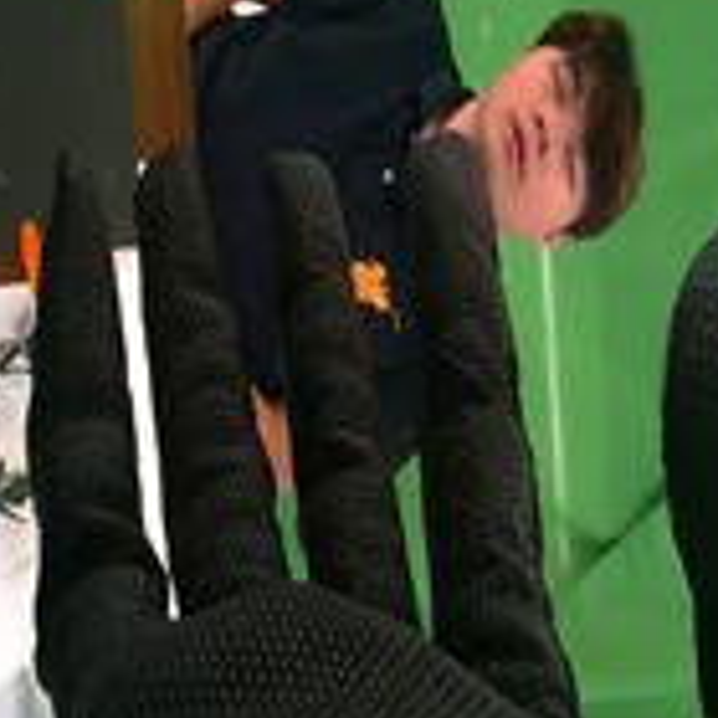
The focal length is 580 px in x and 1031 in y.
Which one's further back, the spot at pixel (x=541, y=284) or the spot at pixel (x=23, y=546)?

The spot at pixel (x=541, y=284)

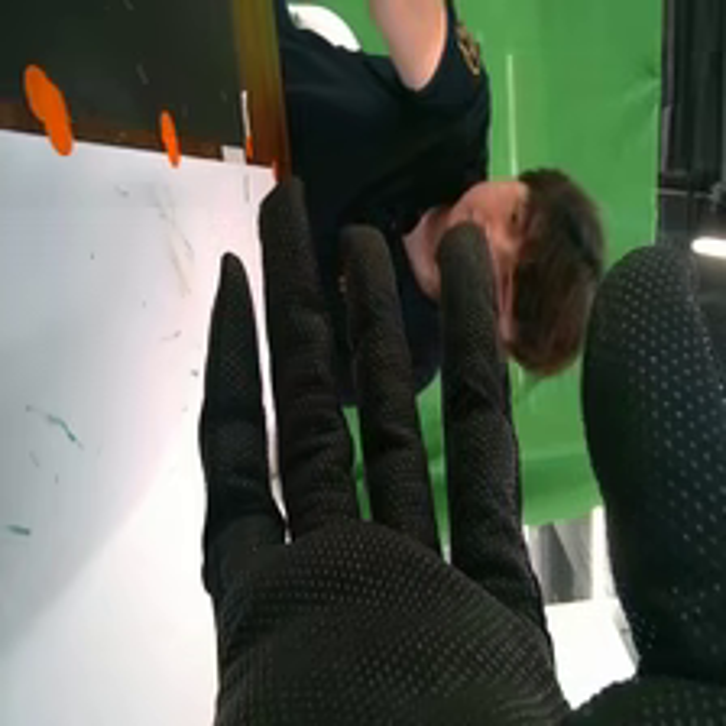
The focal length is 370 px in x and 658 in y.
Which one's further back, the spot at pixel (x=623, y=79) or the spot at pixel (x=134, y=685)?

The spot at pixel (x=623, y=79)

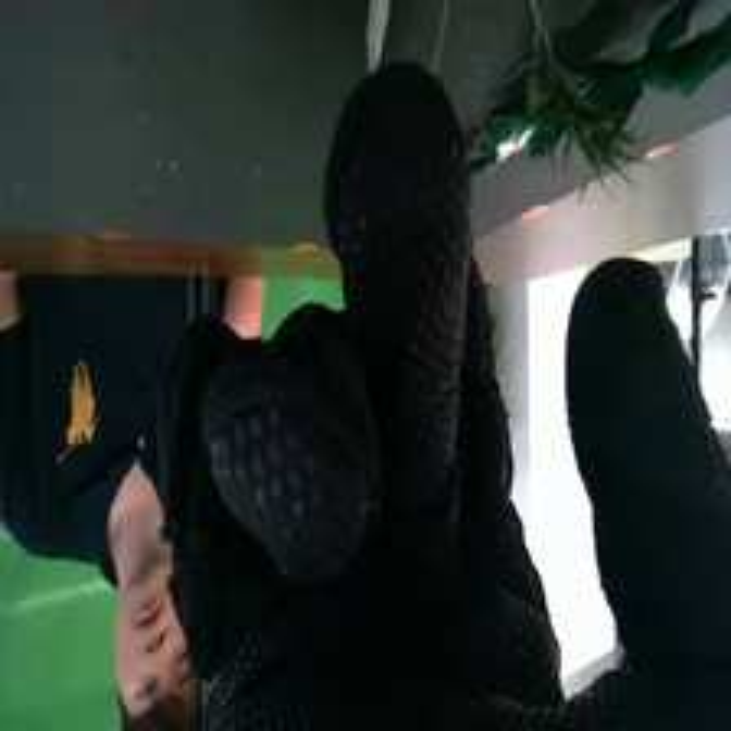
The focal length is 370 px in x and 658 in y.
Which one's further back, the spot at pixel (x=27, y=168) or the spot at pixel (x=213, y=93)?

The spot at pixel (x=27, y=168)

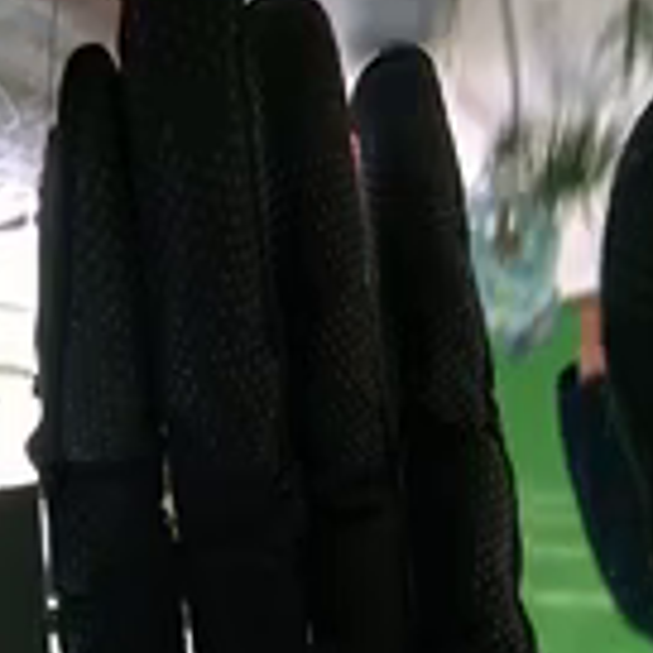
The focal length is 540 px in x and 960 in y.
Which one's further back, the spot at pixel (x=31, y=559) or the spot at pixel (x=26, y=295)?

The spot at pixel (x=26, y=295)

